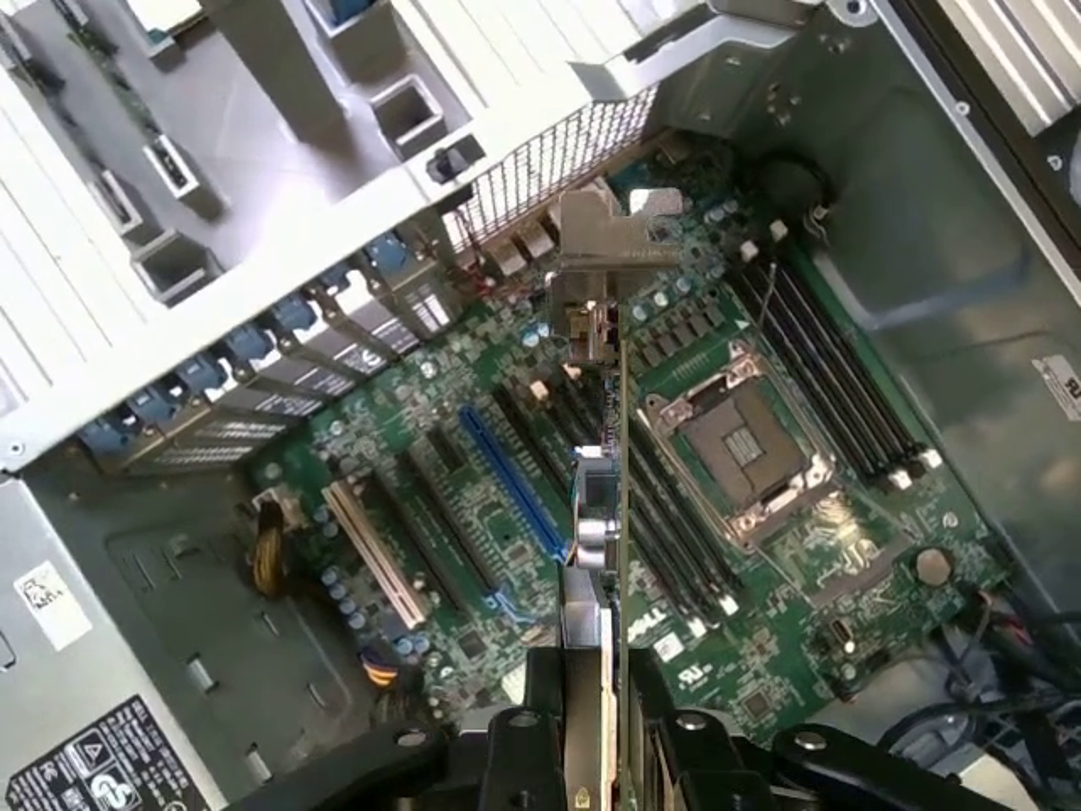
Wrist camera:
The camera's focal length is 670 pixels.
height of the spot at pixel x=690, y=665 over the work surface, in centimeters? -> 1.6 cm.
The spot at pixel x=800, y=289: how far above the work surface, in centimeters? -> 0.0 cm.
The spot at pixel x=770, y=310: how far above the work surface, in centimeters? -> 0.0 cm.
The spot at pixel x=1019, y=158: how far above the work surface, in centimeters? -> 14.6 cm.
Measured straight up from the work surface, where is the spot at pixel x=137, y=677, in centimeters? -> 17.1 cm.
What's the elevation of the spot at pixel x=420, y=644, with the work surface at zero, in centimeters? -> 2.9 cm.
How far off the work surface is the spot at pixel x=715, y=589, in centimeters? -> 1.8 cm.
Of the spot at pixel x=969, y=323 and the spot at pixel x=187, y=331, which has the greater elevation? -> The spot at pixel x=187, y=331.
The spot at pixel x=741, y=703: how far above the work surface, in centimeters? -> 1.5 cm.
